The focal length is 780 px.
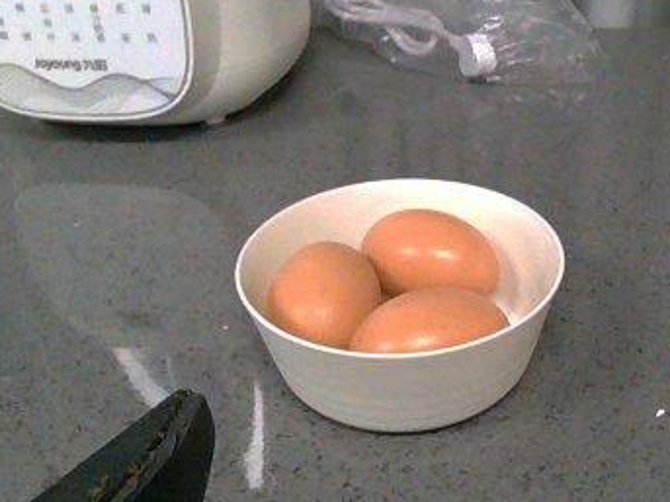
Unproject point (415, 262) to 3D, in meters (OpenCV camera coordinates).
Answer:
(0.031, 0.004, 0.300)

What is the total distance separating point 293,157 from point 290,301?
0.692 ft

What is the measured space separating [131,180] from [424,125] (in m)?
0.184

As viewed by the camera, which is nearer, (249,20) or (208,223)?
(208,223)

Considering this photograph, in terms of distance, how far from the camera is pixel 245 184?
1.480ft

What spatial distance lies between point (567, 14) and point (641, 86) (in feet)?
0.273

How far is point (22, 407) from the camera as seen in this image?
0.305 m

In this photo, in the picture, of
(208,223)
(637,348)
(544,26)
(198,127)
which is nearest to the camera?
(637,348)

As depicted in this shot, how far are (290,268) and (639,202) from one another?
0.210 meters

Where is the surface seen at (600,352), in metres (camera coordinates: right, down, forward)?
(0.104, 0.040, 0.296)

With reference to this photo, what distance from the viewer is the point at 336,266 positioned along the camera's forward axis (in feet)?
0.944

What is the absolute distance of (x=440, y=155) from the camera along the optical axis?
18.37 inches

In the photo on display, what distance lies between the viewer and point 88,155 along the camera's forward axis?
50.7 centimetres

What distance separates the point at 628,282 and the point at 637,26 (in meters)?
0.456

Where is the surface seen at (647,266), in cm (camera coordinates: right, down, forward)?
(14.4, 0.7, 34.4)

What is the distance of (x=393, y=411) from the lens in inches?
10.10

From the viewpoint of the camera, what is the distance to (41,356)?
331mm

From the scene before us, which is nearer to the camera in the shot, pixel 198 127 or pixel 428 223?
pixel 428 223

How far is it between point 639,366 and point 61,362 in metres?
0.227

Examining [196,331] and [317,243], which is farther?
[196,331]

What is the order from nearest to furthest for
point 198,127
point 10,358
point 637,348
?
point 637,348
point 10,358
point 198,127

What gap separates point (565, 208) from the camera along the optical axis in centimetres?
39.9

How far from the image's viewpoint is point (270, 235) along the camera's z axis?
11.98 inches
